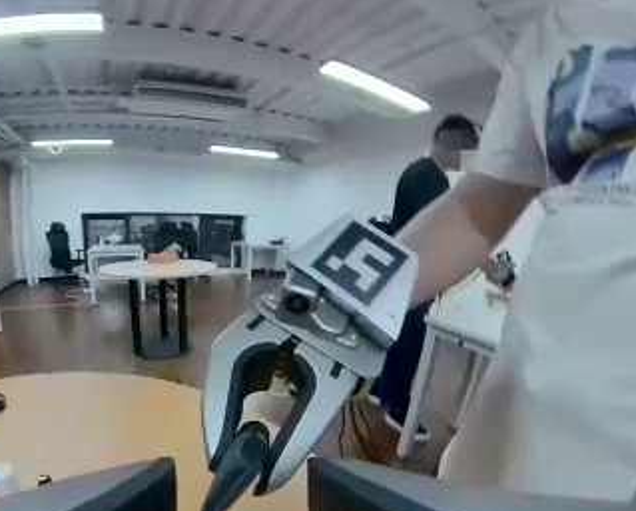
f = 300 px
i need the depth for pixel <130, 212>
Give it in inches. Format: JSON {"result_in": 193.6}
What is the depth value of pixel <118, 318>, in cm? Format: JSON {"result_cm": 294.0}
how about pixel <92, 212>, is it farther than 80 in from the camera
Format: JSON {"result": true}
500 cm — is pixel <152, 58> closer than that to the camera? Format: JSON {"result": true}
